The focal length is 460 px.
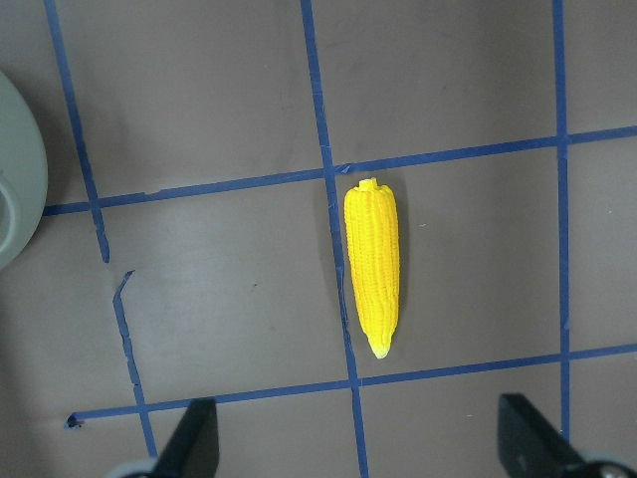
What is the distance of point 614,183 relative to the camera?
476 millimetres

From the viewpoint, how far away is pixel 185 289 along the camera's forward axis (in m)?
0.498

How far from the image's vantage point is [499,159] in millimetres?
469

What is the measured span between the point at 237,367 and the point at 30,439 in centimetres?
26.6

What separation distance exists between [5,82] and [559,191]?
1.792ft

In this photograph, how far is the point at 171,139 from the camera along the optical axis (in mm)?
463

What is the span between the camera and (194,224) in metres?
0.482

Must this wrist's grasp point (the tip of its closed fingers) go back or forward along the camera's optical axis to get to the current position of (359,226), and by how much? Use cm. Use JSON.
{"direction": "forward", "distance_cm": 28.0}

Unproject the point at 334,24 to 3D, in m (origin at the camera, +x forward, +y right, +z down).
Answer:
(0.439, 0.010, -0.202)

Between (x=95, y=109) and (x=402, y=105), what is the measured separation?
30.5 cm

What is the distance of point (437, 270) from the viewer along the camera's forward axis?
1.624 ft

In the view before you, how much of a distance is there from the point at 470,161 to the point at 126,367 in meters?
0.438

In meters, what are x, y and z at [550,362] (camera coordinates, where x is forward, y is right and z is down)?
(0.520, 0.257, 0.144)

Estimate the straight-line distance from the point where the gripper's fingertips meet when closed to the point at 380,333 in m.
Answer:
0.317

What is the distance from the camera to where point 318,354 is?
1.694ft

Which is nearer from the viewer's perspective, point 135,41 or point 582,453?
point 135,41

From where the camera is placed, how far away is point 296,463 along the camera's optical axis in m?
0.547

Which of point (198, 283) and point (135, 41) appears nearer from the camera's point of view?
point (135, 41)

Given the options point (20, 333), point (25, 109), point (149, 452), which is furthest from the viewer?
point (149, 452)

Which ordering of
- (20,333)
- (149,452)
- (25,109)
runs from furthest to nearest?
(149,452) > (20,333) > (25,109)

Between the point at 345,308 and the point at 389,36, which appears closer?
the point at 389,36

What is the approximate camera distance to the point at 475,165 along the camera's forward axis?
0.470 metres

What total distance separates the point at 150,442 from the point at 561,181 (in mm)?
545

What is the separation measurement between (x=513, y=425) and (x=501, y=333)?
0.406m

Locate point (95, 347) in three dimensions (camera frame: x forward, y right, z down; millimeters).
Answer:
(513, -256, 124)

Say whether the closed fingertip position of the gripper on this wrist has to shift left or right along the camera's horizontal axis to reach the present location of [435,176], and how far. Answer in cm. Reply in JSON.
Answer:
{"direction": "right", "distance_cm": 10.3}

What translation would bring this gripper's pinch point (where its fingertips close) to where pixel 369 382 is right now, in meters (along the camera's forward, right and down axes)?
(0.365, 0.041, 0.108)
